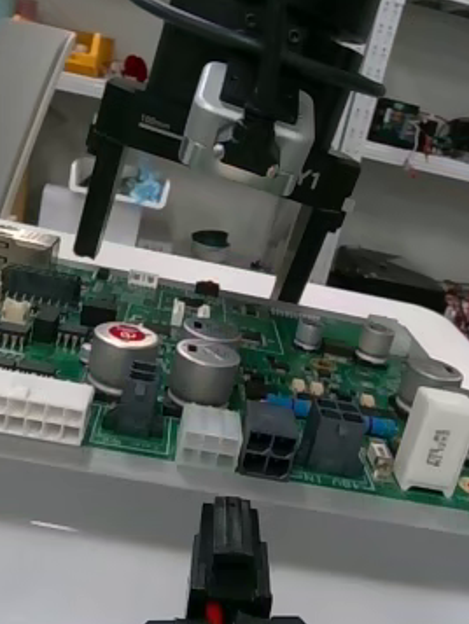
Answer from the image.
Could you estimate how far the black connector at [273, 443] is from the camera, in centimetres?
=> 16.4 centimetres
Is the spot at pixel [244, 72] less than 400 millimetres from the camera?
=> yep
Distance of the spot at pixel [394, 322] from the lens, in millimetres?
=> 286 millimetres
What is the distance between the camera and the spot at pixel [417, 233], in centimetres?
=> 311.5 centimetres
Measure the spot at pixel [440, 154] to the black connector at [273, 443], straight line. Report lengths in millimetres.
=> 2779 millimetres
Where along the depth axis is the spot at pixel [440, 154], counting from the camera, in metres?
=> 2.740 metres
